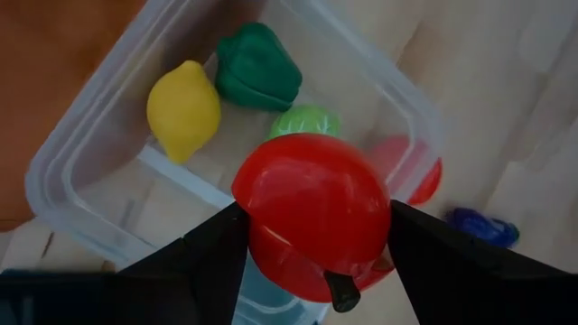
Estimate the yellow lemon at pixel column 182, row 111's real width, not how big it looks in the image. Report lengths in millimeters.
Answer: 44 millimeters
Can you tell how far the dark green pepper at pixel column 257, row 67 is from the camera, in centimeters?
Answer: 16.9 centimeters
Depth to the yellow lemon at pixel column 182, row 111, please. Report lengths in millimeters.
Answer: 167 millimeters
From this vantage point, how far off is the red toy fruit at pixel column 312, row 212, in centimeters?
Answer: 8.1 centimeters
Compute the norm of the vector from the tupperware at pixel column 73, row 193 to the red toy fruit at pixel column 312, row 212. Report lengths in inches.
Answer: 5.4 inches
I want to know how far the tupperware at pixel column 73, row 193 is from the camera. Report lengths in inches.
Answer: 5.9 inches
